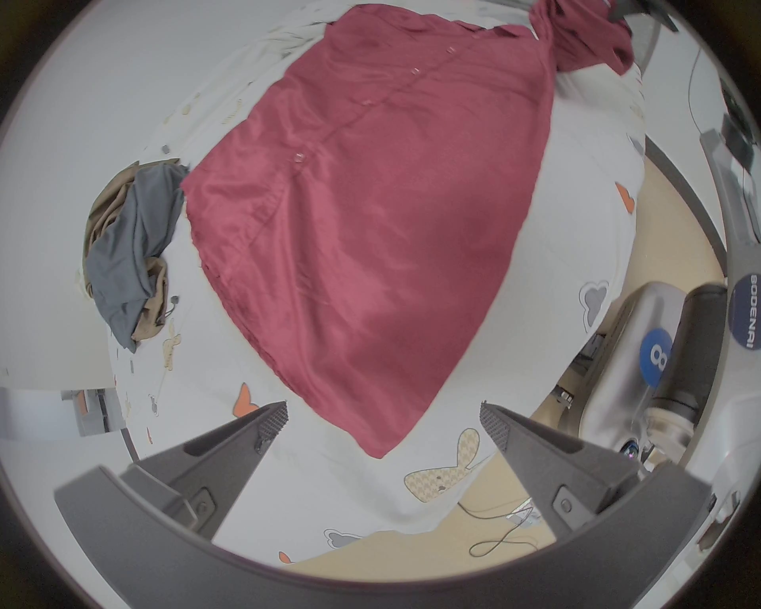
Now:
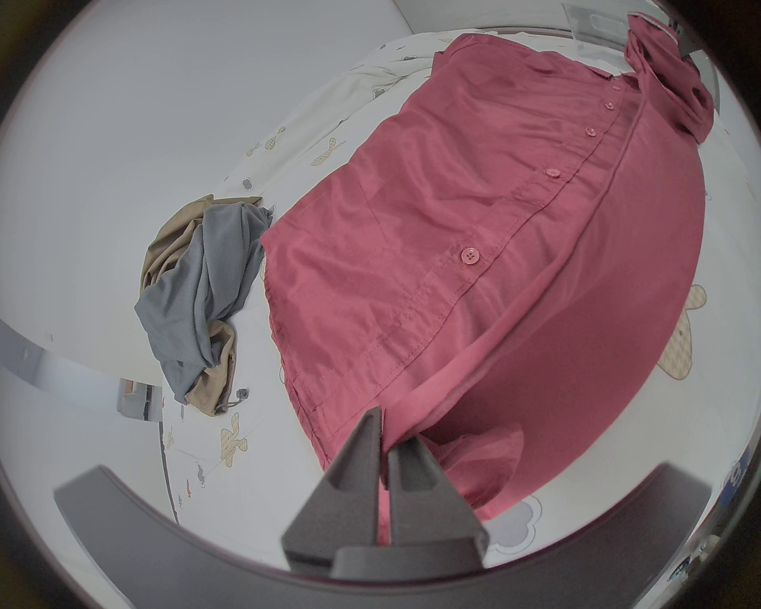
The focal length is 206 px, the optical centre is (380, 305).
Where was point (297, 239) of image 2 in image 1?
[208, 178]
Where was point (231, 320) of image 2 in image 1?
[162, 255]
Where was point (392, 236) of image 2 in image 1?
[264, 159]
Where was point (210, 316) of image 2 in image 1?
[146, 252]
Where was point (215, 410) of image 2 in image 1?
[156, 324]
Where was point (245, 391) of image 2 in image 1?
[176, 297]
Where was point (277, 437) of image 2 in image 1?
[199, 312]
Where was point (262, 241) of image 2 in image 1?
[182, 187]
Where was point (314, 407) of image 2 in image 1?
[219, 274]
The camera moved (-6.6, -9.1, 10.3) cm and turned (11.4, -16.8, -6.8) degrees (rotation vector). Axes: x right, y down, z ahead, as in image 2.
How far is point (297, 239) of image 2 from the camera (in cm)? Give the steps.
In image 1: (208, 178)
Lens distortion: too large to triangulate
Estimated depth ≈ 23.1 cm
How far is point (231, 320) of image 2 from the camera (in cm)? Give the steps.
In image 1: (162, 255)
Lens distortion: too large to triangulate
Estimated depth ≈ 27.0 cm
